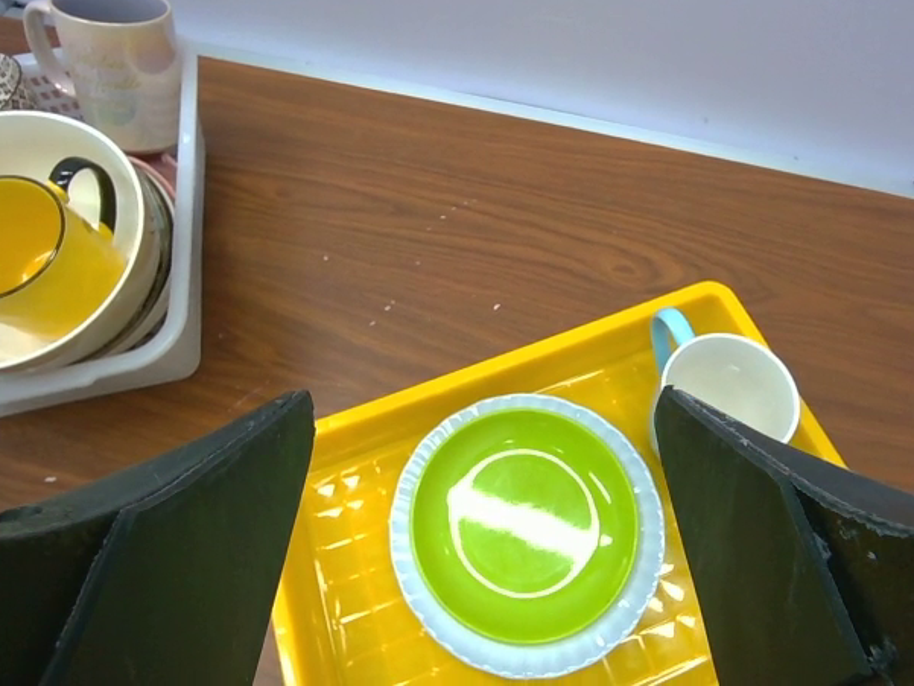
The gap between the jaw tips and the yellow mug is about 343 millimetres.
